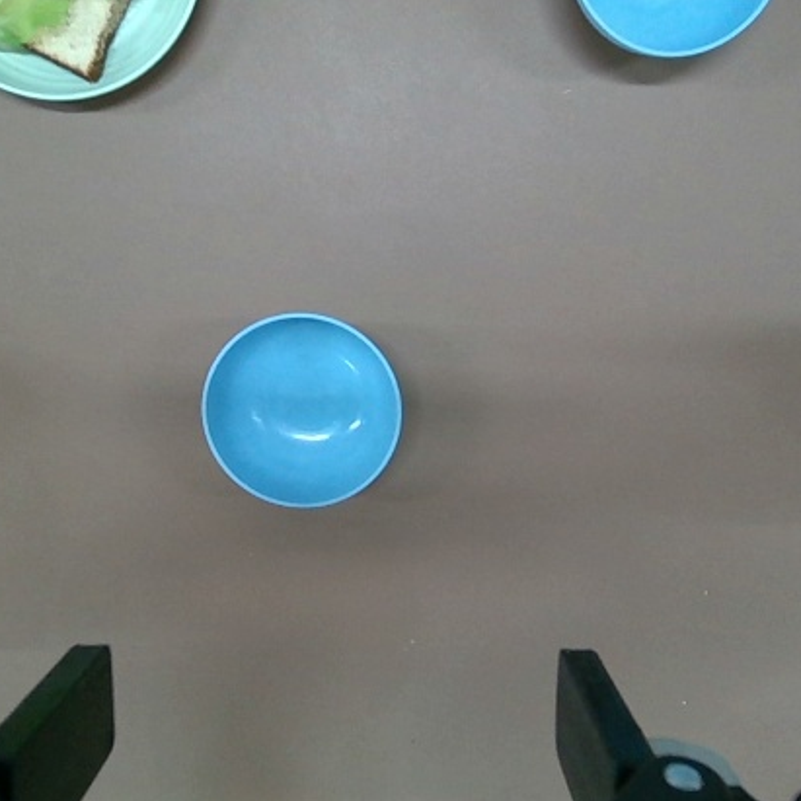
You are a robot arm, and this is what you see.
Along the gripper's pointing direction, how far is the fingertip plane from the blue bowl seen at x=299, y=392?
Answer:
Around 0.39 m forward.
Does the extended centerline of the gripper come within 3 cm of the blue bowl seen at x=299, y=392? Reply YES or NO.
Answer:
NO
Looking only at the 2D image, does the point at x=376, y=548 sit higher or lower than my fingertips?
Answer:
In the 2D image, the point at x=376, y=548 appears higher than the fingertips.
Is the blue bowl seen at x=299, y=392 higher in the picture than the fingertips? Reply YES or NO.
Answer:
YES.
